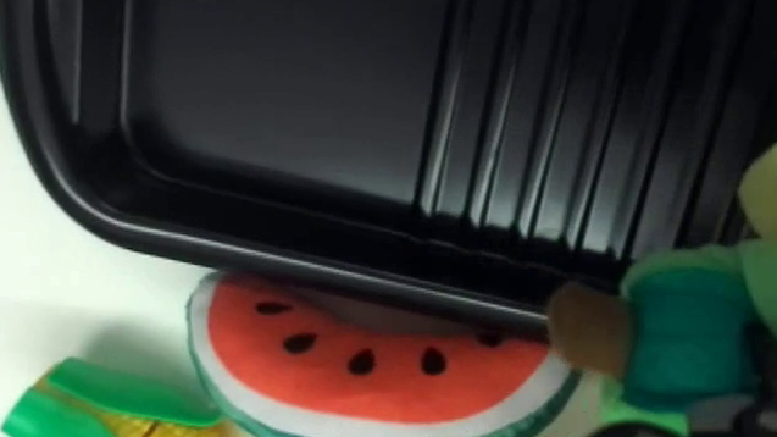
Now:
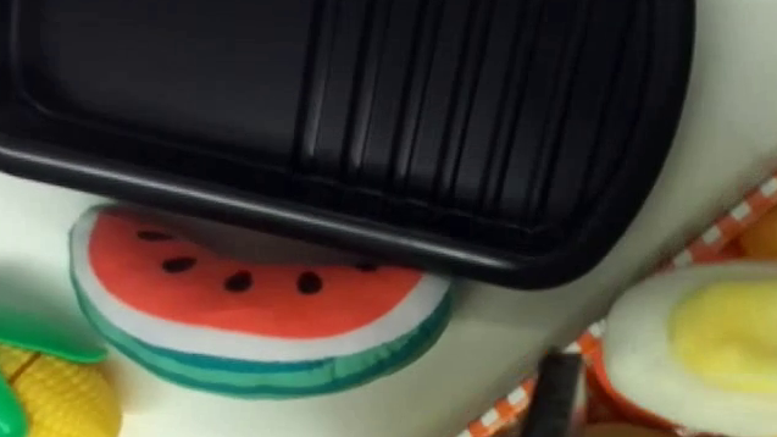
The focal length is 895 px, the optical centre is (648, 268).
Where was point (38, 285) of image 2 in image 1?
[152, 343]
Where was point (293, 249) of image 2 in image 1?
[414, 321]
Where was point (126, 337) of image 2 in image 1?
[248, 419]
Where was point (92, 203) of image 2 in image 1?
[208, 273]
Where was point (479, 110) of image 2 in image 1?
[609, 170]
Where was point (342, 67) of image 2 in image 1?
[464, 126]
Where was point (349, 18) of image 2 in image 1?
[472, 75]
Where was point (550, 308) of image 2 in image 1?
hidden
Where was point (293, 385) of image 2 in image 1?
out of view
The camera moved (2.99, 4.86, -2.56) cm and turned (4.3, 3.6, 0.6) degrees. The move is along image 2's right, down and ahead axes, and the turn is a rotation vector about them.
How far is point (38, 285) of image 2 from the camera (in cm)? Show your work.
Match in image 1: (152, 343)
Lens distortion: small
Without the rotation = (152, 343) rotated by (-4.3, -3.6, -0.6) degrees = (72, 421)
Shift in y = 421 - 285 = 136 px
Pixels from centre = 421 - 268 = 153 px
Depth = (focal length · move down - pixels from centre · move ahead) / shift = (895 · 4.86 - 153 · (-2.56)) / 136 = (4349.7 - (-391.68)) / 136 = 4741.38 / 136 = 34.9 cm
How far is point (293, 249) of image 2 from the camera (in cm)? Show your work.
Match in image 1: (414, 321)
Lens distortion: small
Without the rotation = (414, 321) rotated by (-4.3, -3.6, -0.6) degrees = (352, 393)
Shift in y = 393 - 249 = 144 px
Pixels from centre = 393 - 268 = 125 px
Depth = (focal length · move down - pixels from centre · move ahead) / shift = (895 · 4.86 - 125 · (-2.56)) / 144 = (4349.7 - (-320)) / 144 = 4669.7 / 144 = 32.4 cm
